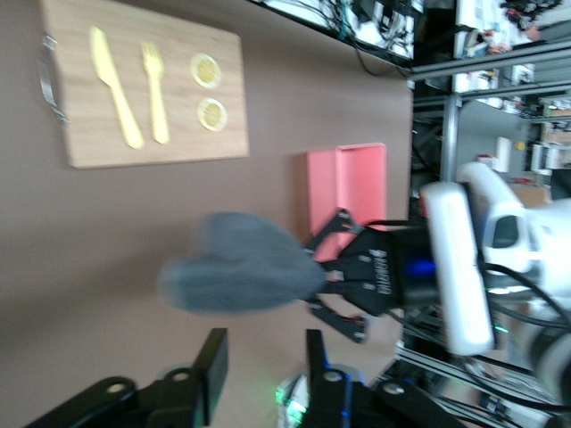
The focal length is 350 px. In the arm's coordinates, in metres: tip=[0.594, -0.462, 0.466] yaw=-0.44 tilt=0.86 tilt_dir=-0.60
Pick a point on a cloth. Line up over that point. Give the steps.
Cloth: pixel (241, 275)
Going straight down, the gripper lands at: (20, 222)
Gap right in the image ≈ 0.085 m
Gap up in the image ≈ -0.015 m
Image right, in the arm's axes = (cos(yaw), sin(yaw)) = (cos(-0.44), sin(-0.44)) = (0.905, -0.426)
Image up, in the arm's axes = (-sin(yaw), cos(yaw)) = (0.426, 0.905)
Move = gap right × image right + gap up × image up = 0.085 × (0.905, -0.426) + (-0.015) × (0.426, 0.905) = (0.071, -0.050) m
Goal = tip + move = (0.594, -0.462) + (0.071, -0.050) = (0.665, -0.512) m
Length of the move = √(0.071² + (-0.050)²) = 0.087 m
Lined up already (within 0.02 m)? 0.087 ≥ 0.02, so no
